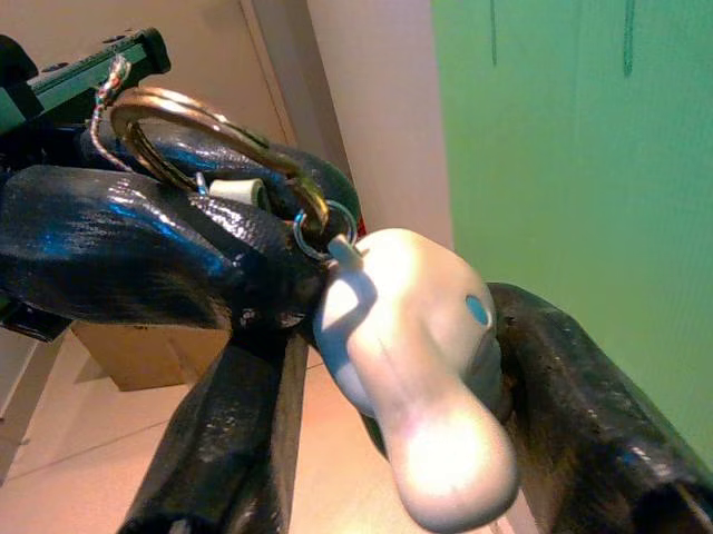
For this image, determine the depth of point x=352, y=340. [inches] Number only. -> 2.6
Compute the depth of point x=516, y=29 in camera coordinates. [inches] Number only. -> 10.0
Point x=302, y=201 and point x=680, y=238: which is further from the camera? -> point x=680, y=238
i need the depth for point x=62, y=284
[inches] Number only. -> 2.9
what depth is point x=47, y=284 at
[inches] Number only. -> 3.0
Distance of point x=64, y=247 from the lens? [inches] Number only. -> 2.9
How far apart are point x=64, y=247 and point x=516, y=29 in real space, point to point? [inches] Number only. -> 10.4
